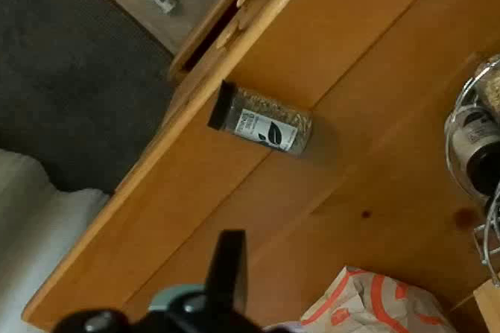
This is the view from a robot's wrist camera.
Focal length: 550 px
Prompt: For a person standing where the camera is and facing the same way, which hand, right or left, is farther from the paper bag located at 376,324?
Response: left

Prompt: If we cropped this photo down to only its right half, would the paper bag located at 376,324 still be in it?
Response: yes

